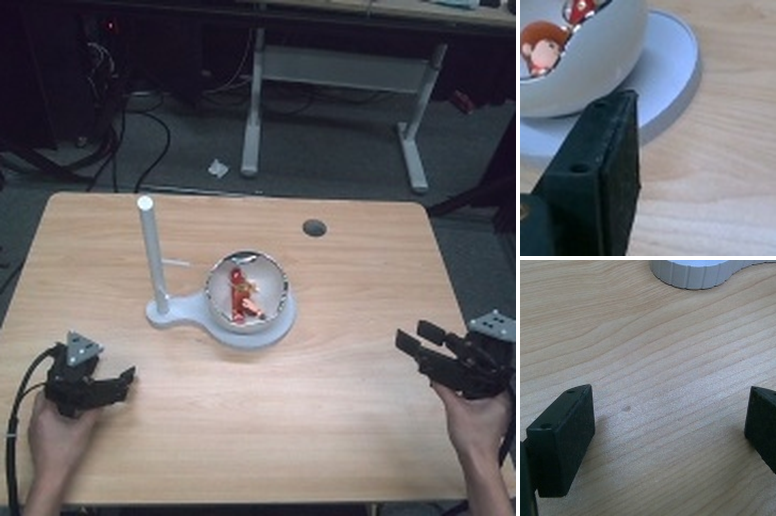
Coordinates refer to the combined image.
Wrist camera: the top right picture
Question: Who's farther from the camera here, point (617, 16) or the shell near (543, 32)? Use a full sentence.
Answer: Looking at point (617, 16) and the shell near (543, 32), the one further back is the shell near (543, 32).

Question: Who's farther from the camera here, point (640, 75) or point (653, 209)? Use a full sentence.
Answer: Looking at point (640, 75) and point (653, 209), the one further back is point (640, 75).

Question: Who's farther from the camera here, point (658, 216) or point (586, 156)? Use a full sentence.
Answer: Looking at point (658, 216) and point (586, 156), the one further back is point (658, 216).

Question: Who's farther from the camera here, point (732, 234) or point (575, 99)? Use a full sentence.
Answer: Looking at point (732, 234) and point (575, 99), the one further back is point (575, 99).

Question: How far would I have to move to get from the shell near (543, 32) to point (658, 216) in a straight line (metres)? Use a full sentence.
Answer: Measured in 3D, the distance from the shell near (543, 32) to point (658, 216) is 0.152 meters.

